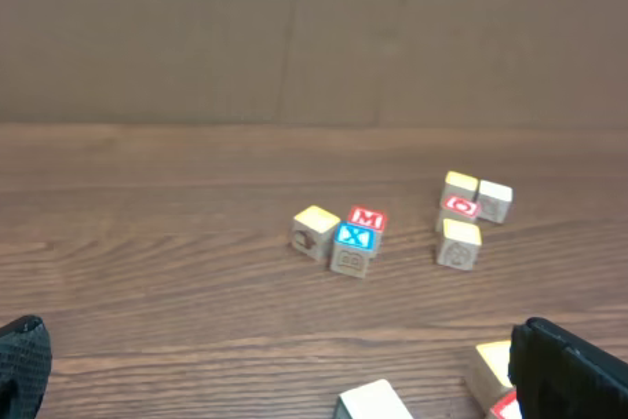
Width of the cream-faced block at column 316, row 222 please. Spell it out.
Thirty-five millimetres.
From the camera, how far is the small wooden block at column 371, row 410? Spell it out.
Two hundred thirty-five millimetres.
